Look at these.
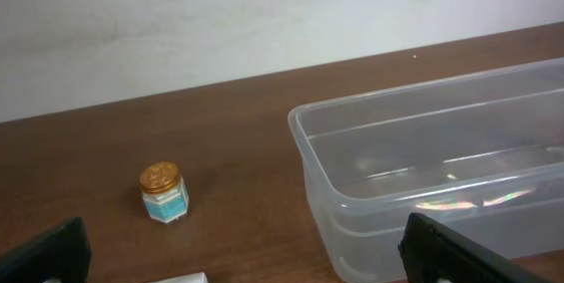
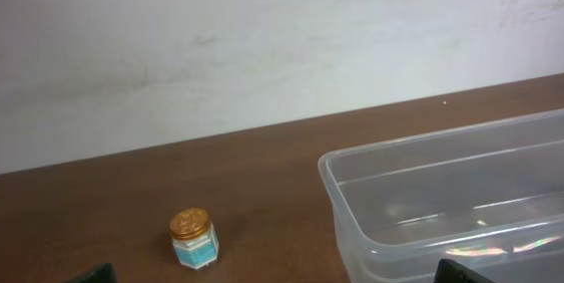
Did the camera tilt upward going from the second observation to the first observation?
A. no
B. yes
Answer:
A. no
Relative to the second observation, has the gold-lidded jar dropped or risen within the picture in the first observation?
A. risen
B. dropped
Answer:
A. risen
